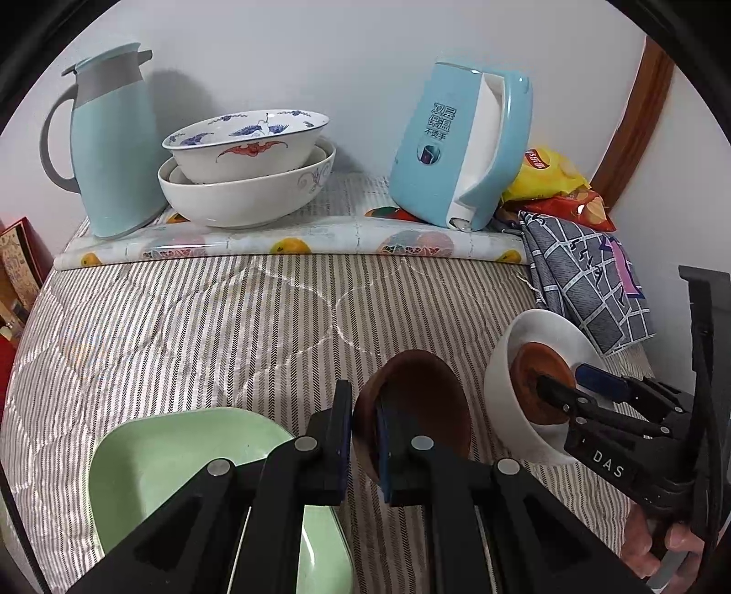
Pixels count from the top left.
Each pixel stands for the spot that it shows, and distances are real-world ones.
### How far does the spot at pixel [226, 293] sit from the spot at pixel [160, 434]?
About 13.5cm

### How far off is the spot at pixel [276, 349] from whoever took this picture?
About 20.4cm

### Looking at this photo, what's the depth of the spot at pixel [300, 133]?
About 19.8cm

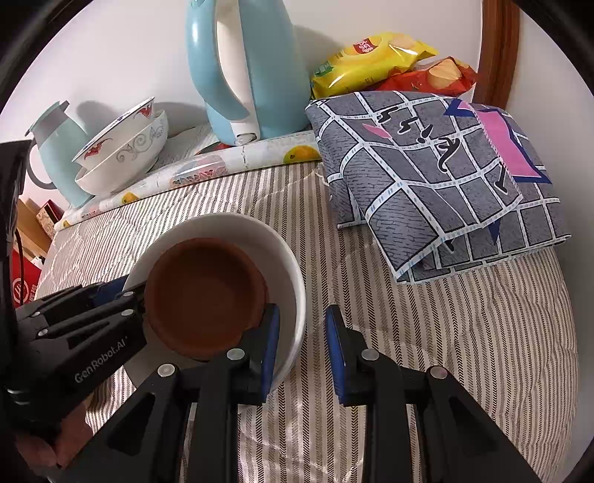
### How far does the spot at pixel [491, 292] sit from the spot at pixel [184, 315]?
About 22.6cm

### How far off is the spot at pixel [430, 185] from whoever took this picture?
About 14.4cm

### Looking at this photo, what's the depth of the spot at pixel [144, 122]?
About 23.8cm

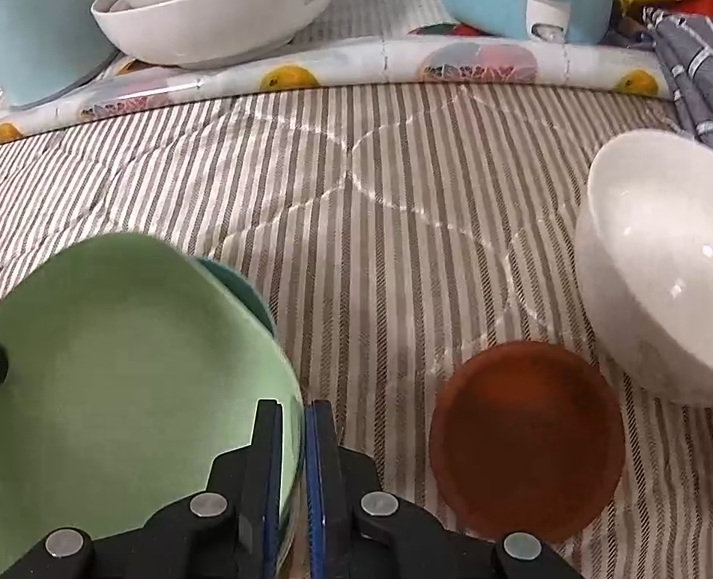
### How far does the spot at pixel [109, 59] sit from the spot at pixel [129, 375]?
About 34.5cm

### How far off is the spot at pixel [422, 559] from whoever took this picture?
About 6.3cm

### Looking at this photo, what's the depth of the spot at pixel [109, 59]?
About 34.1cm

